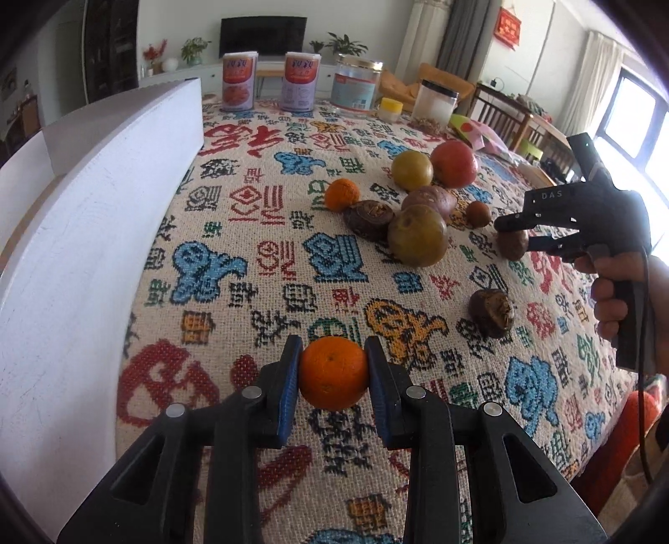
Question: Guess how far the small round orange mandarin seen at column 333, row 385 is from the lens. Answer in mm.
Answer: 94 mm

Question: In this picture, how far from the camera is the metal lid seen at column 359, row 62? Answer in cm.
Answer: 34.6 cm

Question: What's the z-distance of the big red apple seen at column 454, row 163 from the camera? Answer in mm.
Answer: 274 mm

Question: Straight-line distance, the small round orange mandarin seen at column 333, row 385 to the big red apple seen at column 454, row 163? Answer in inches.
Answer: 11.7 in

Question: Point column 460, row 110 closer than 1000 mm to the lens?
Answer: nope

